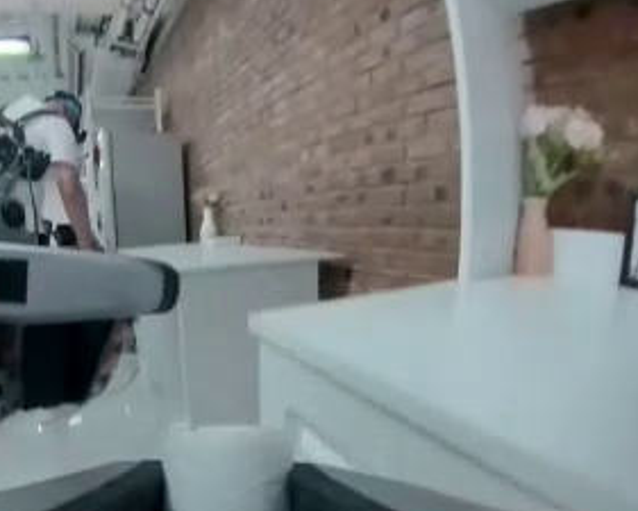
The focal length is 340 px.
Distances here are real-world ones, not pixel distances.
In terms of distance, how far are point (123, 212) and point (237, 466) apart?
240.8 cm

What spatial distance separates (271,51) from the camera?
1.470 meters

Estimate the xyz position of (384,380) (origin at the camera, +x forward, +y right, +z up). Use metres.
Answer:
(0.204, 0.042, -0.074)

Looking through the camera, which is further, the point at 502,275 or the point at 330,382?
the point at 502,275

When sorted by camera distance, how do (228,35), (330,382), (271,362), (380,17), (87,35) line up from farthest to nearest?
(87,35), (228,35), (380,17), (271,362), (330,382)

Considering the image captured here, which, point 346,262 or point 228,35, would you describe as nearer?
point 346,262

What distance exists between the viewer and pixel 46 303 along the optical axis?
113 mm

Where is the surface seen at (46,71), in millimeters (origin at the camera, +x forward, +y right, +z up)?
(3195, -3230, 2464)

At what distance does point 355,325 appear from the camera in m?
0.313

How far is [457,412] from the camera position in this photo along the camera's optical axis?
168 millimetres

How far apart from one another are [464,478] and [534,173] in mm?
622

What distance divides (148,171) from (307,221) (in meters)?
1.460

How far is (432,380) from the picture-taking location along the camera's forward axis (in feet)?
0.675

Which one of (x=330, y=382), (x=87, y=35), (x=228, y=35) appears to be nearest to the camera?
(x=330, y=382)

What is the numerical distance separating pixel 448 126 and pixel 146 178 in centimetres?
201.3

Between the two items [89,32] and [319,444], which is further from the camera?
[89,32]

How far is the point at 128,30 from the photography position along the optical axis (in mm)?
2414

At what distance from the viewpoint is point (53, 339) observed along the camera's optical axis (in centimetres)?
14.6

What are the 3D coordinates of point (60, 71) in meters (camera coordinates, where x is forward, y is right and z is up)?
(3.273, -3.063, 2.449)

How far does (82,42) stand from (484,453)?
13.459ft

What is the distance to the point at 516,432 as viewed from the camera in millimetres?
147

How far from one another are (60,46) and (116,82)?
2.556 feet

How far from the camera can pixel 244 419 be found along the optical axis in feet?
3.381
